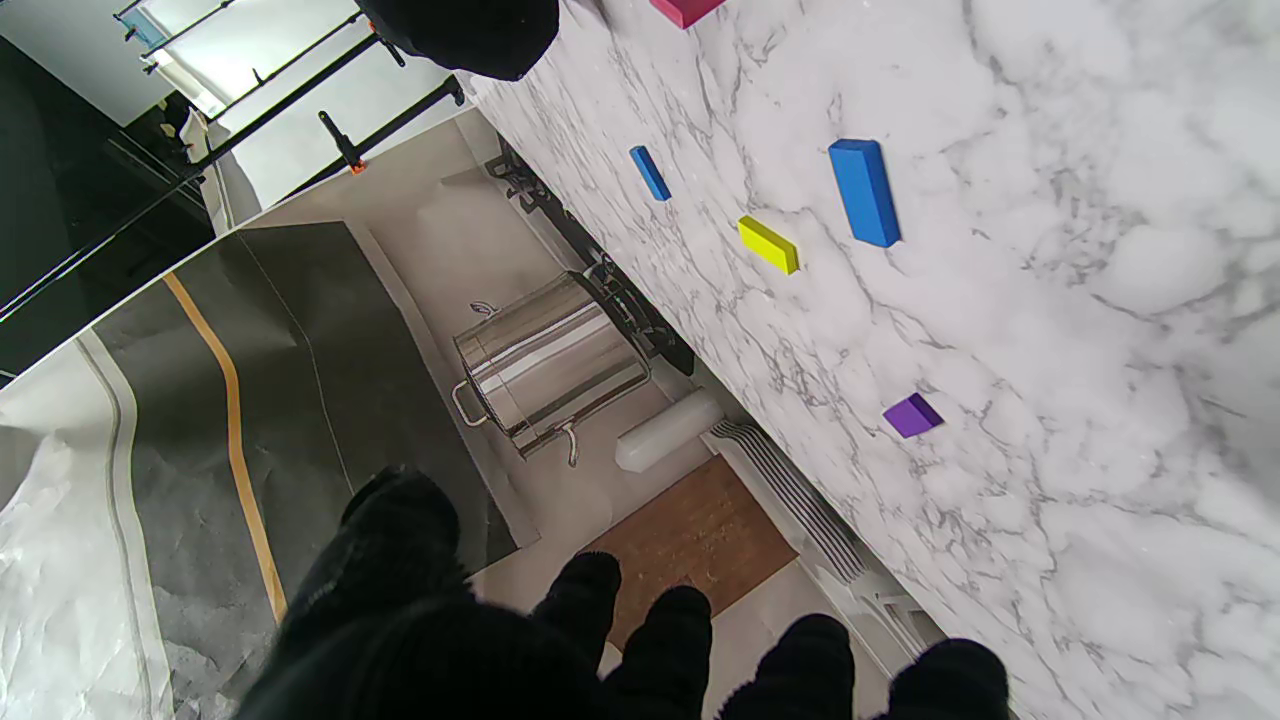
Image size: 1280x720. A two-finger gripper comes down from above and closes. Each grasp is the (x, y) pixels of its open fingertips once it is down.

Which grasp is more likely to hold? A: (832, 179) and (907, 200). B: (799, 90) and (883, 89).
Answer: A

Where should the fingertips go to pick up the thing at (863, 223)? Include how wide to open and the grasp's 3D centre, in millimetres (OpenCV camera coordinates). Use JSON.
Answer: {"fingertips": [[831, 186], [911, 199]], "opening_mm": 44, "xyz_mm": [95, -76, 217]}

